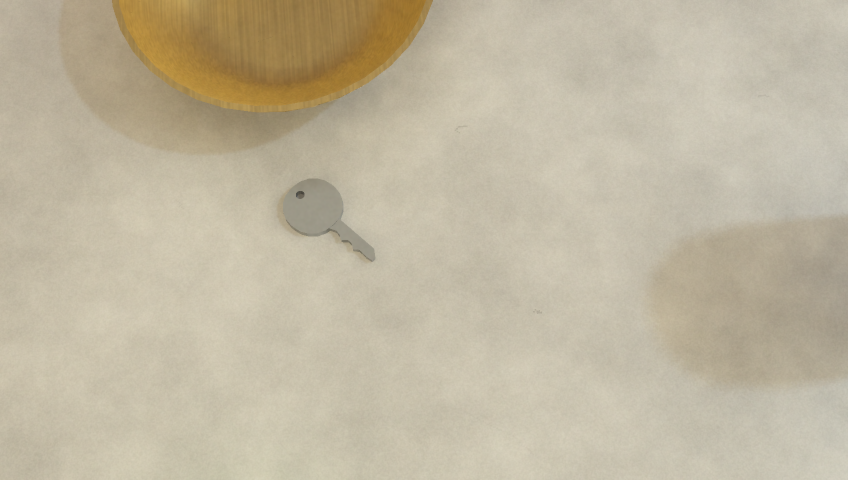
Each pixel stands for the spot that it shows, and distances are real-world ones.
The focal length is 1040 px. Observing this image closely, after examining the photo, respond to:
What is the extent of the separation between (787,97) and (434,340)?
203 millimetres

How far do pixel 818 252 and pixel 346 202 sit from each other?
20.9cm

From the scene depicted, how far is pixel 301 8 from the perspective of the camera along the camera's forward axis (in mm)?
500

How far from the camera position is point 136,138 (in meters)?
0.479

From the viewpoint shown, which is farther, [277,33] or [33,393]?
[277,33]

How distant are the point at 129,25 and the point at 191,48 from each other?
0.034 m

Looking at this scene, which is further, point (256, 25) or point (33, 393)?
point (256, 25)

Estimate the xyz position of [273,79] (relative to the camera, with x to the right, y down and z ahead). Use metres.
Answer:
(-0.070, -0.075, 0.485)

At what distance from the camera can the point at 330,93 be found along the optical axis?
1.505 feet

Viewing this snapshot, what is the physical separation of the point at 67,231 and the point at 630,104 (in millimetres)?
262

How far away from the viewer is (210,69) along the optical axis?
0.481 m

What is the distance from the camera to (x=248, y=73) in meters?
0.487

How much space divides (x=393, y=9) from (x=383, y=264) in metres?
0.123

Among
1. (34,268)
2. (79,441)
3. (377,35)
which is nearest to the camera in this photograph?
(79,441)

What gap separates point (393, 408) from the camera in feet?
1.418

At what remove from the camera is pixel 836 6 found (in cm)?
50.4

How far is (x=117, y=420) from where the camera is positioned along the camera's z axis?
431 mm

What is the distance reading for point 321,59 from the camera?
19.27 inches

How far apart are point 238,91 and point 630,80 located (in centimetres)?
18.2

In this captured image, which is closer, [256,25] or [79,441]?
[79,441]

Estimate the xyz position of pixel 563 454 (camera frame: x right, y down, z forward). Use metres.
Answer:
(0.057, 0.088, 0.425)

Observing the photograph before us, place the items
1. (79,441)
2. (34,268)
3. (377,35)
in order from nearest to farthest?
(79,441) → (34,268) → (377,35)

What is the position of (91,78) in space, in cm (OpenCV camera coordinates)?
(-15.7, -7.6, 49.1)
